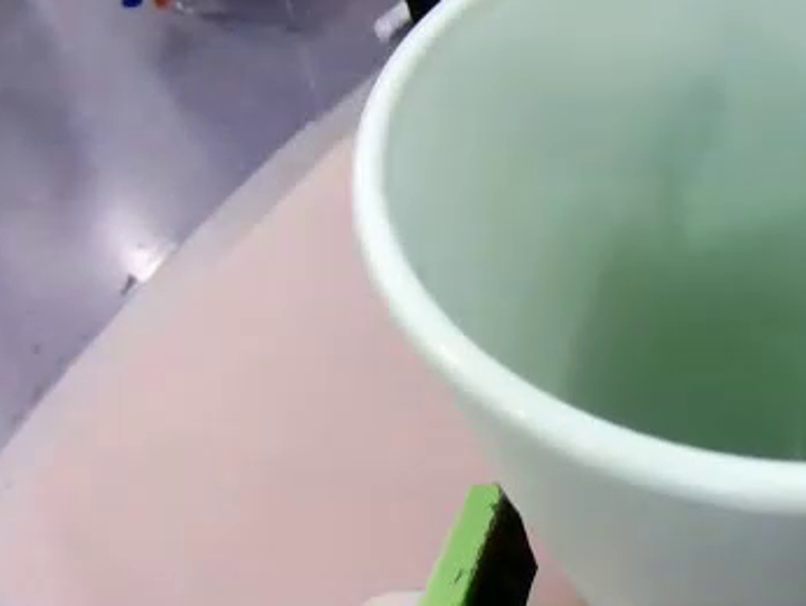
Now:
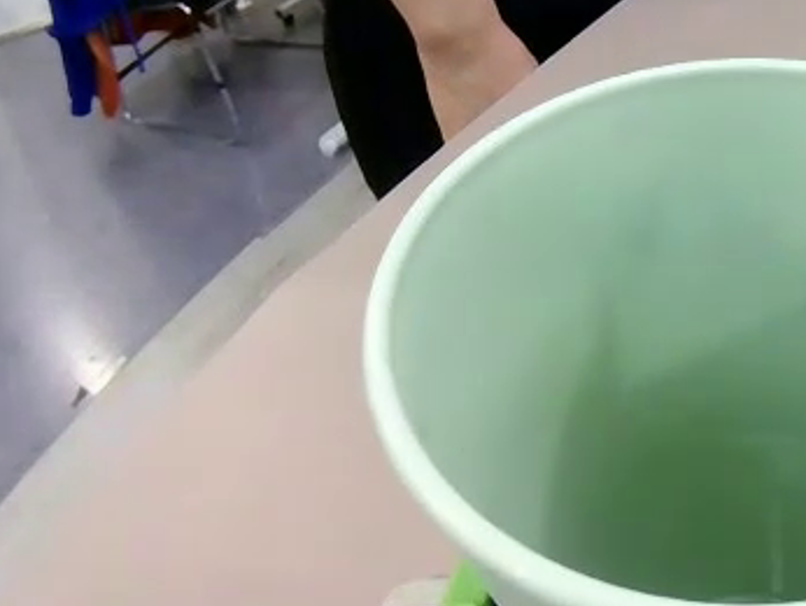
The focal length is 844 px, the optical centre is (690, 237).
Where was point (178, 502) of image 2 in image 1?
[223, 359]
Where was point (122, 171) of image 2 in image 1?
[172, 60]
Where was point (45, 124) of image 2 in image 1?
[95, 17]
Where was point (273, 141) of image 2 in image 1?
[327, 26]
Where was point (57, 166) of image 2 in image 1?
[107, 57]
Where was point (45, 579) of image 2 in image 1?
[82, 443]
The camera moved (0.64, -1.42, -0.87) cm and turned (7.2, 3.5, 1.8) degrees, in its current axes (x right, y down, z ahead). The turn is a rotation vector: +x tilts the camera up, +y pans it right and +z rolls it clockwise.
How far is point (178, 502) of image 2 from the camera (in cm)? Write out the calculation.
Same point in image 1: (223, 359)
Lens distortion: too large to triangulate
Estimated depth: about 23.7 cm
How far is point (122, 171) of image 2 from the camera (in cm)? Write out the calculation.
Same point in image 1: (172, 60)
Lens distortion: too large to triangulate
Estimated depth: about 179.8 cm
